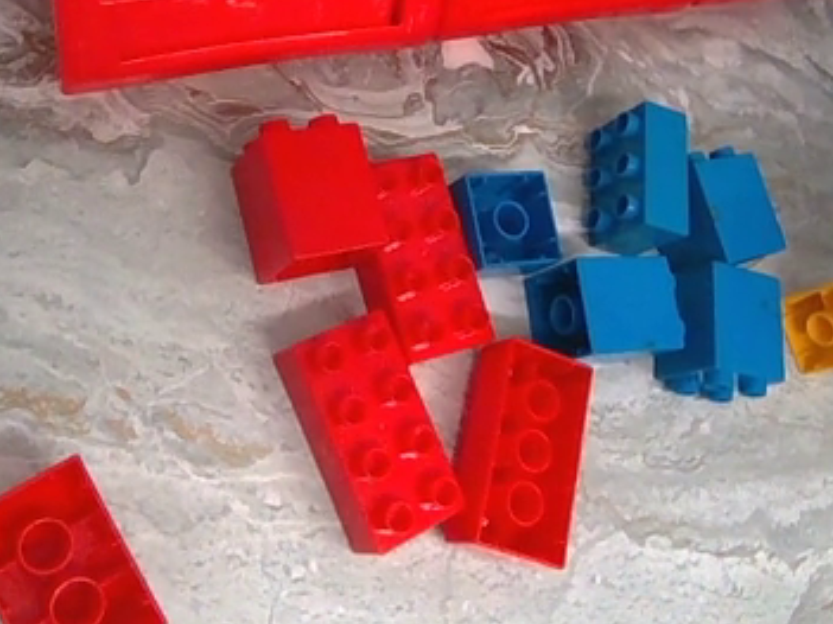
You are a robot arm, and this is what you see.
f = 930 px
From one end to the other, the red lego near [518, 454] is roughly 63mm.
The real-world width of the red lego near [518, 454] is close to 38mm.
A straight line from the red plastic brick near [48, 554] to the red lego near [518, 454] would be 137mm long.
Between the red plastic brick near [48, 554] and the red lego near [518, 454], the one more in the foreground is the red plastic brick.
